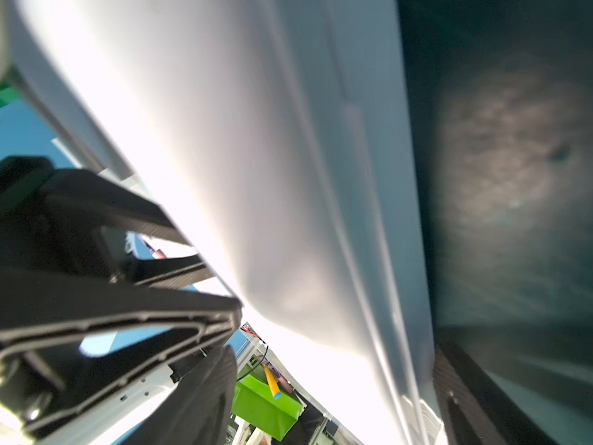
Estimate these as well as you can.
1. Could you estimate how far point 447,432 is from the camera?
Somewhere near 8.3 cm.
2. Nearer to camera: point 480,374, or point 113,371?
Pretty sure it's point 480,374.
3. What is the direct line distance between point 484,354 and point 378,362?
approx 3.5 cm
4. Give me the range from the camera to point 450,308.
About 7.9 cm.
